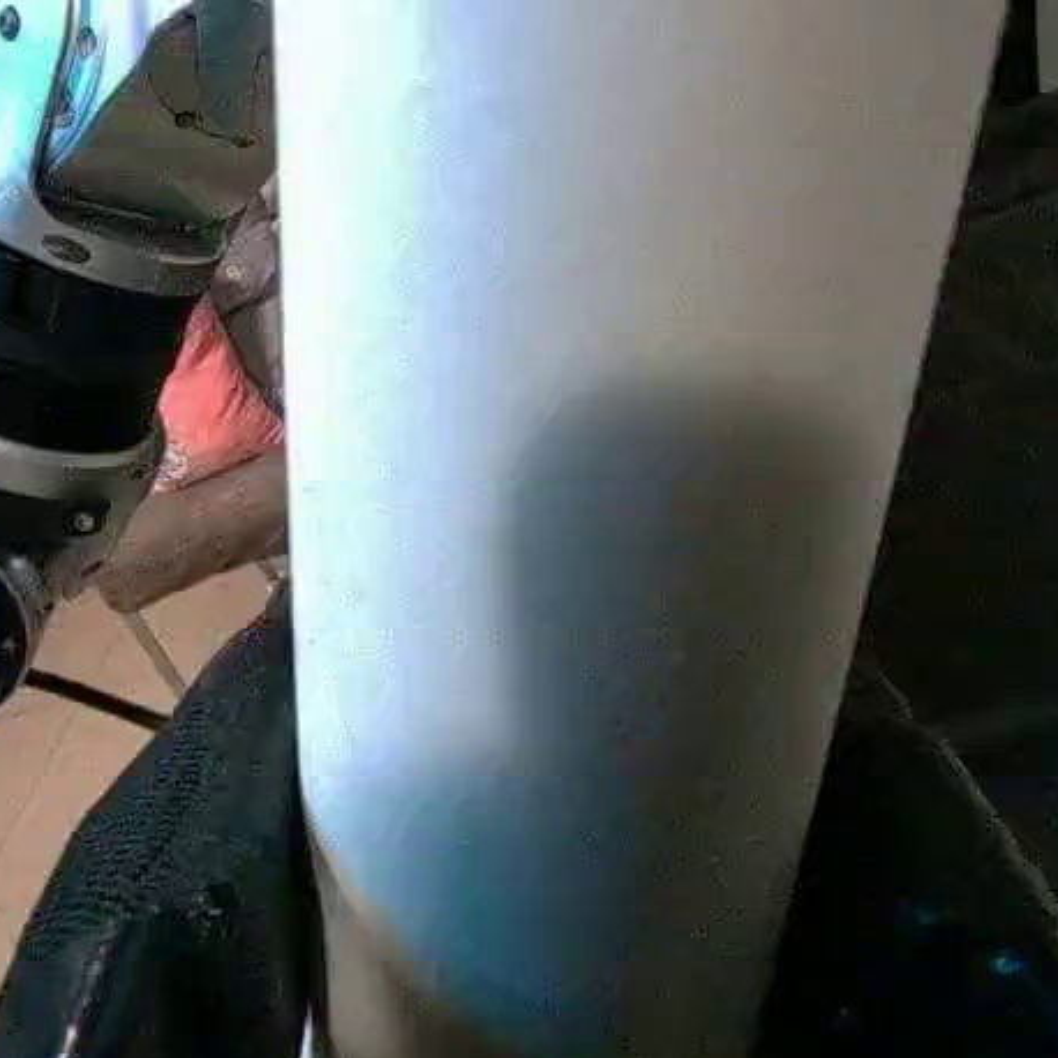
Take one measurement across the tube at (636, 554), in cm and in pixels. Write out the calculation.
Actual size ~ 4.0 cm
Opposite edges: (294, 554), (872, 554)
Apparent size = 872 - 294 = 578 px
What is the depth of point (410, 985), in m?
0.07
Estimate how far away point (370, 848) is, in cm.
6.9
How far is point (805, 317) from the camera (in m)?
0.05
